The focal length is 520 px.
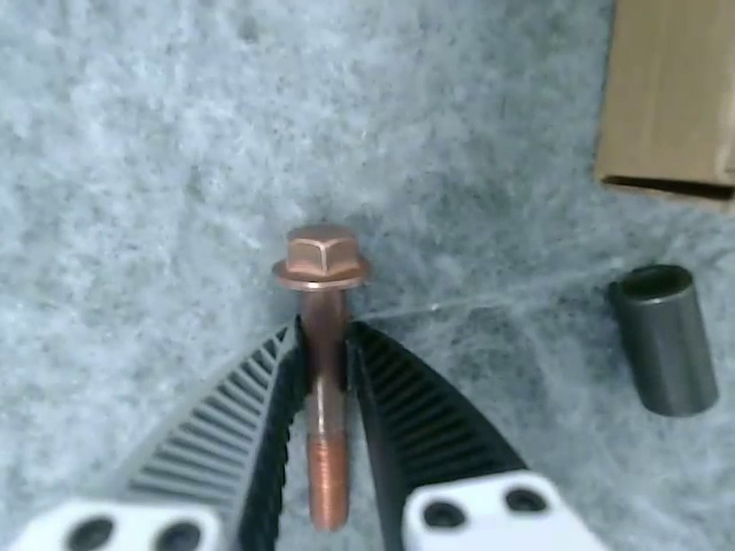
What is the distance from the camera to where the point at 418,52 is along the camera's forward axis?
113 millimetres

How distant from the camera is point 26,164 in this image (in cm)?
11.3

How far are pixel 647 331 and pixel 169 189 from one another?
0.113 metres

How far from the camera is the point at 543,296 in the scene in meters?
0.129

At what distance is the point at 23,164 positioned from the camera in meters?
0.113

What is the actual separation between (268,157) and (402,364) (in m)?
0.053

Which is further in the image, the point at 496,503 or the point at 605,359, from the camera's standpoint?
the point at 605,359

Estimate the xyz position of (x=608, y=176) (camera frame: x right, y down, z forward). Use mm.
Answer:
(57, -23, 120)

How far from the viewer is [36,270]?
0.387 feet

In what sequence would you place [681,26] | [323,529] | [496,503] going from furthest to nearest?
[323,529]
[681,26]
[496,503]

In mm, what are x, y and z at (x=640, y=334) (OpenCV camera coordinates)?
(65, 14, 122)

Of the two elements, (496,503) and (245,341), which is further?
(245,341)

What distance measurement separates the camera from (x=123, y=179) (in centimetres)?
11.4

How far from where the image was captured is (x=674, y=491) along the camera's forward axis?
0.148 m

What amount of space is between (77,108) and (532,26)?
0.325 ft

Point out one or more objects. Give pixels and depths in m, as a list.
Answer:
- carpet (139, 138): 0.112 m
- bolt (324, 385): 0.117 m

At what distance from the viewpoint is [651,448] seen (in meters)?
0.143

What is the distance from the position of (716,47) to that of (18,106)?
0.136 metres
